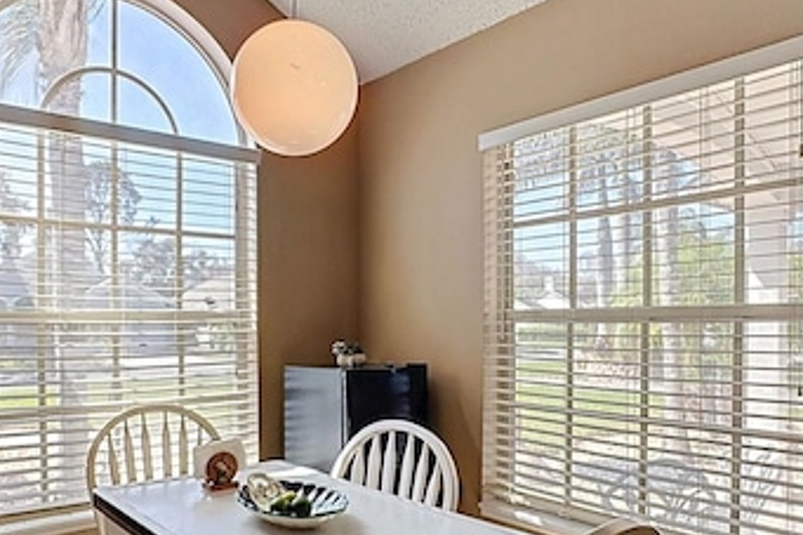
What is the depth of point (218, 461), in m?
2.02
